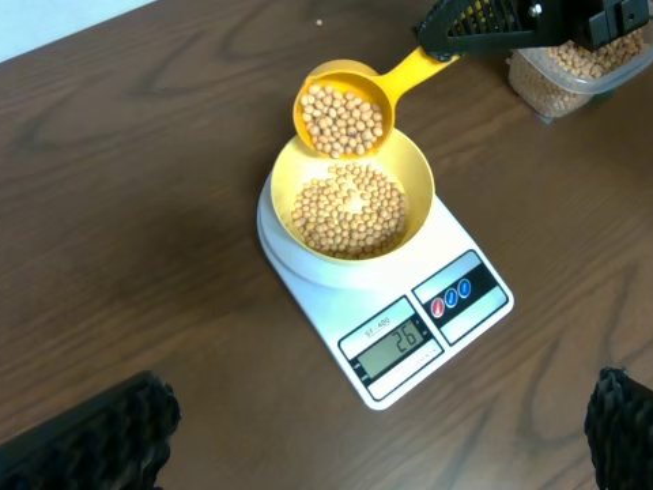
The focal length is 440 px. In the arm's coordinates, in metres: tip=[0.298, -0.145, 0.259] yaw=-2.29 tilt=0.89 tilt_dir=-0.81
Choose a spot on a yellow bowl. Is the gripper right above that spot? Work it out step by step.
Yellow bowl: at (298, 165)
Spot straight below the gripper: (347, 433)
Offset right in the picture ≈ -0.047 m
Offset up in the picture ≈ 0.192 m
Picture right, in the arm's axes = (cos(yaw), sin(yaw)) = (cos(-2.29), sin(-2.29)) = (-0.659, -0.752)
Picture up, in the arm's axes = (-sin(yaw), cos(yaw)) = (0.752, -0.659)
Move = offset right × picture right + offset up × picture up = -0.047 × (-0.659, -0.752) + 0.192 × (0.752, -0.659) = (0.175, -0.091) m
Target = tip + move = (0.298, -0.145) + (0.175, -0.091) = (0.473, -0.236) m
Length of the move = √(0.175² + (-0.091)²) = 0.197 m
Lined up (within 0.02 m)? 0.197 ≥ 0.02, so no
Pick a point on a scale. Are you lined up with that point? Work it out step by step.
Scale: at (399, 312)
Spot straight below the gripper: (347, 433)
Offset right in the picture ≈ 0.038 m
Offset up in the picture ≈ 0.089 m
Picture right, in the arm's axes = (cos(yaw), sin(yaw)) = (cos(-2.29), sin(-2.29)) = (-0.659, -0.752)
Picture up, in the arm's axes = (-sin(yaw), cos(yaw)) = (0.752, -0.659)
Move = offset right × picture right + offset up × picture up = 0.038 × (-0.659, -0.752) + 0.089 × (0.752, -0.659) = (0.042, -0.087) m
Target = tip + move = (0.298, -0.145) + (0.042, -0.087) = (0.340, -0.232) m
Length of the move = √(0.042² + (-0.087)²) = 0.097 m
Lined up (within 0.02 m)? 0.097 ≥ 0.02, so no
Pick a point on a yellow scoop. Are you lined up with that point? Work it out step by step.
Yellow scoop: at (344, 74)
Spot straight below the gripper: (347, 433)
Offset right in the picture ≈ -0.014 m
Offset up in the picture ≈ 0.199 m
Picture right, in the arm's axes = (cos(yaw), sin(yaw)) = (cos(-2.29), sin(-2.29)) = (-0.659, -0.752)
Picture up, in the arm's axes = (-sin(yaw), cos(yaw)) = (0.752, -0.659)
Move = offset right × picture right + offset up × picture up = -0.014 × (-0.659, -0.752) + 0.199 × (0.752, -0.659) = (0.159, -0.121) m
Target = tip + move = (0.298, -0.145) + (0.159, -0.121) = (0.457, -0.266) m
Length of the move = √(0.159² + (-0.121)²) = 0.200 m
Lined up (within 0.02 m)? 0.200 ≥ 0.02, so no
